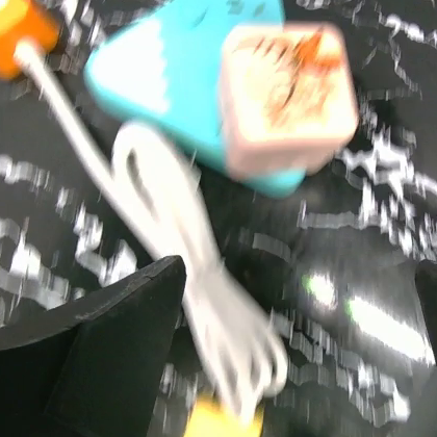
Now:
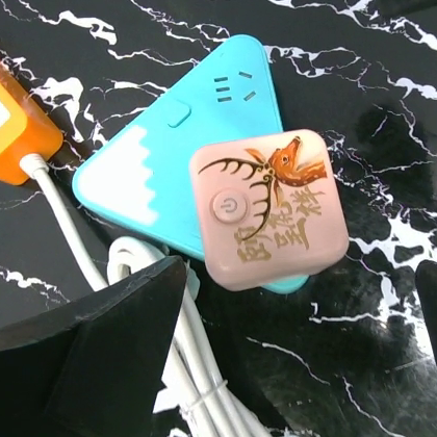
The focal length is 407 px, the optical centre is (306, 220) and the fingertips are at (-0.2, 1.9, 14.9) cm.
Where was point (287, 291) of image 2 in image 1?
[279, 197]
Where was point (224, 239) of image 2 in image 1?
[252, 111]
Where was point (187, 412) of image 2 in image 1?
[190, 287]
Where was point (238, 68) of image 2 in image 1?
out of view
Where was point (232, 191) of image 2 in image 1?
[261, 73]
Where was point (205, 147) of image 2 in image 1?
[238, 31]
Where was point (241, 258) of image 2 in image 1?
[267, 128]
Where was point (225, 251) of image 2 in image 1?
[252, 120]
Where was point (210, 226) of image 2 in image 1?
[241, 99]
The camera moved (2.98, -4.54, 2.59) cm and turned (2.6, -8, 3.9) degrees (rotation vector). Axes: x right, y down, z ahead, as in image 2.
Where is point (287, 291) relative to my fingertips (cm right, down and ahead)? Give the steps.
Same point in image 1: (279, 197)
Lens distortion: small
Corrected for the turn = (279, 197) rotated by (-2.6, 8, -3.9) degrees = (335, 215)
Shift in y = 215 − 291 = -76 px
Pixels from centre = 215 − 220 = -5 px
Depth = (focal length × move down − pixels from centre × move ahead) ÷ shift = (407 × (-4.54) − (-5) × 2.59) ÷ (-76) = (-1847.78 − (-12.95)) ÷ (-76) = -1834.83 ÷ (-76) = 24.1 cm
Right of the camera = (x − centre x) × depth ÷ focal length = (287 − 306) × 24.1 ÷ 407 = -1.1 cm
Down from the camera = (y − centre y) × depth ÷ focal length = (291 − 220) × 24.1 ÷ 407 = 4.2 cm
From the fingertips = (right, down, depth) − fingertips = (-1.1, 4.2, 24.1) − (-0.2, 1.9, 14.9) = (-0.9, 2.3, 9.2) cm
Is that point where the fingertips would close? no
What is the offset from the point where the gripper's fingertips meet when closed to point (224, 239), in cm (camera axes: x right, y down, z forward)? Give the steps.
Same point in image 1: (252, 111)
Lens distortion: small
Corrected for the turn = (252, 111) rotated by (-2.6, 8, -3.9) degrees = (303, 133)
Shift in y = 133 − 239 = -106 px
Pixels from centre = 133 − 220 = -87 px
Depth = (focal length × move down − pixels from centre × move ahead) ÷ shift = (407 × (-4.54) − (-87) × 2.59) ÷ (-106) = (-1847.78 − (-225.33)) ÷ (-106) = -1622.45 ÷ (-106) = 15.3 cm
Right of the camera = (x − centre x) × depth ÷ focal length = (224 − 306) × 15.3 ÷ 407 = -3.1 cm
Down from the camera = (y − centre y) × depth ÷ focal length = (239 − 220) × 15.3 ÷ 407 = 0.7 cm
From the fingertips = (right, down, depth) − fingertips = (-3.1, 0.7, 15.3) − (-0.2, 1.9, 14.9) = (-2.9, -1.2, 0.4) cm
Is that point where the fingertips would close? maybe
